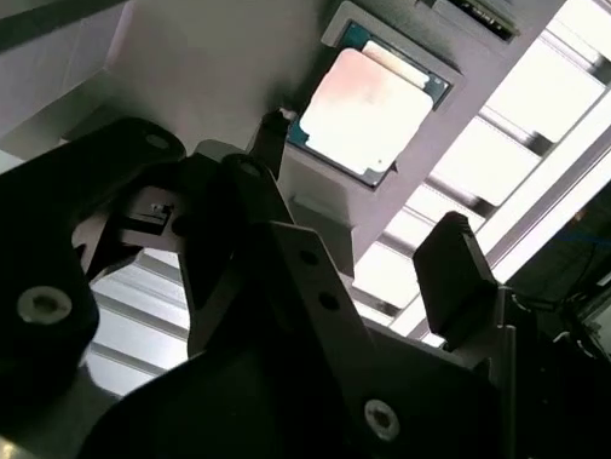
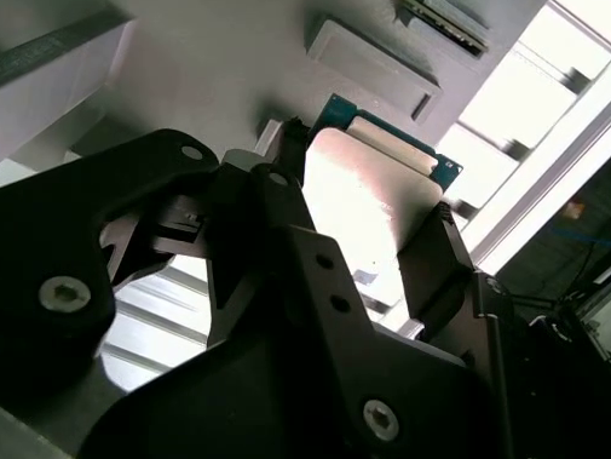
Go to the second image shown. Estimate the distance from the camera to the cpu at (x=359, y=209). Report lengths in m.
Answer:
0.148 metres
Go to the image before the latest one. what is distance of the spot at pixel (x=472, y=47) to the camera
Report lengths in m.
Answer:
0.185 metres
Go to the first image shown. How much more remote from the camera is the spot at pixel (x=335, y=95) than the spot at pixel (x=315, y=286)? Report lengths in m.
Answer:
0.102 metres
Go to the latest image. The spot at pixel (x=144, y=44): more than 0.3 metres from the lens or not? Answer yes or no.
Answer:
no
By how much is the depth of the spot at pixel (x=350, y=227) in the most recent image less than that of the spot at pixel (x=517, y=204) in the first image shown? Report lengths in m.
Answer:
0.083 metres
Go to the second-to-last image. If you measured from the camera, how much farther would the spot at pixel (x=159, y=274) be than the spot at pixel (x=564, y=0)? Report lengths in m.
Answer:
0.089 metres
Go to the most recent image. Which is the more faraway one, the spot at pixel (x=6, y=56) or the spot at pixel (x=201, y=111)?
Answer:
the spot at pixel (x=201, y=111)
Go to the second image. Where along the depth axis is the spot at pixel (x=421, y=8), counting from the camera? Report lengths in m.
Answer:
0.167 metres
